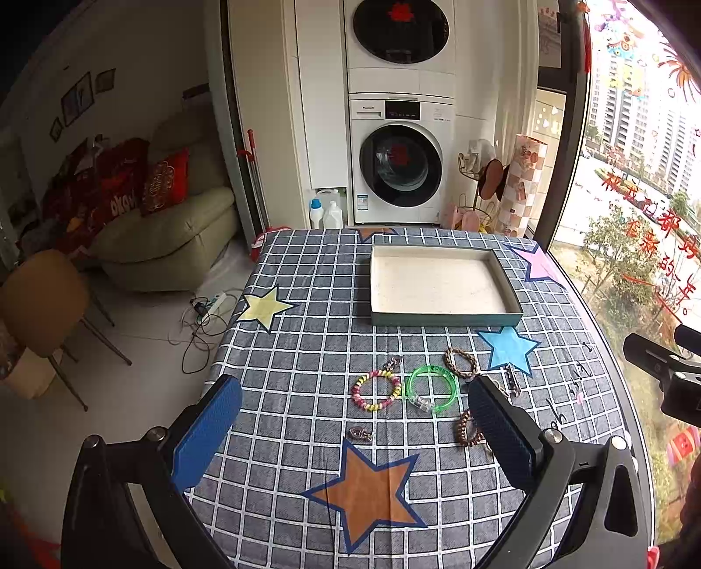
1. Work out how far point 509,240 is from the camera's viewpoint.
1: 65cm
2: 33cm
1
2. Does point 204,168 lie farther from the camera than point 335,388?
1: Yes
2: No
1
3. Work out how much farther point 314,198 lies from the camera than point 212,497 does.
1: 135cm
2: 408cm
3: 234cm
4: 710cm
1
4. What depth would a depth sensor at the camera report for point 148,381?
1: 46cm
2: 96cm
2
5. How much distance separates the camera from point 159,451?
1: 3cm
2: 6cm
2
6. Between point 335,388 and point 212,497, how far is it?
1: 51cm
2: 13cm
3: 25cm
3
